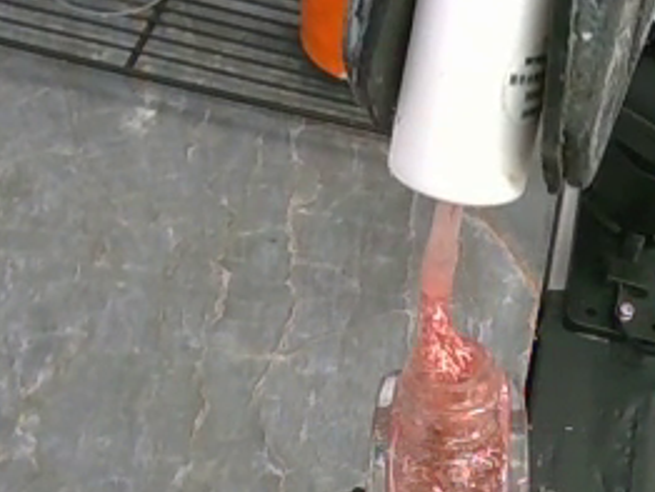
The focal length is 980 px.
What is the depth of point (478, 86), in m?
0.102
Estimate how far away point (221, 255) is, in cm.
56.4
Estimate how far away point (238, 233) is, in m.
0.573
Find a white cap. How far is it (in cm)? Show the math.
Position in the image: (478, 48)
Endpoints: (412, 33), (543, 56)
Apparent span = √((543 - 412)² + (56 - 33)²) = 133 px
True span ≈ 1.4 cm
Distance = focal length · true span / apparent span = 980 · 1.4 / 133 = 10.3 cm
